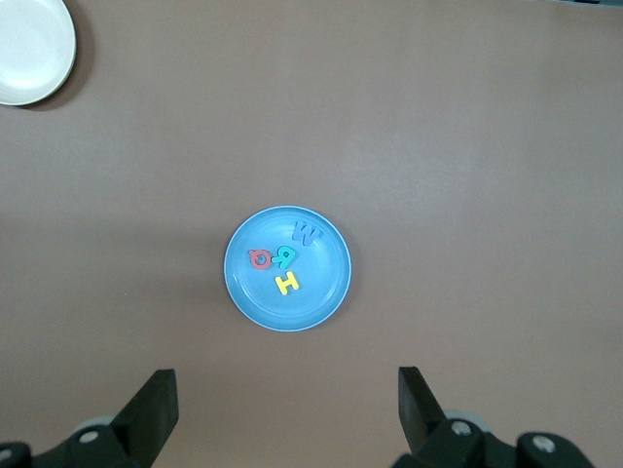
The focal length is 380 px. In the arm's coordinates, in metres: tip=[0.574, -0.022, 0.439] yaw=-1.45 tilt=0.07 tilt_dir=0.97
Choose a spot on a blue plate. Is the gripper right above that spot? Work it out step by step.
Blue plate: at (288, 267)
Going straight down, the gripper lands at: (318, 253)
Gap right in the picture ≈ -0.047 m
Gap up in the picture ≈ -0.022 m
Picture right, in the arm's axes = (cos(yaw), sin(yaw)) = (cos(-1.45), sin(-1.45)) = (0.121, -0.993)
Picture up, in the arm's axes = (-sin(yaw), cos(yaw)) = (0.993, 0.121)
Move = gap right · picture right + gap up · picture up = -0.047 · (0.121, -0.993) + (-0.022) · (0.993, 0.121) = (-0.028, 0.044) m
Target = tip + move = (0.574, -0.022) + (-0.028, 0.044) = (0.546, 0.022) m
Distance to move = √((-0.028)² + 0.044²) = 0.052 m
Lined up (within 0.02 m)? 0.052 ≥ 0.02, so no
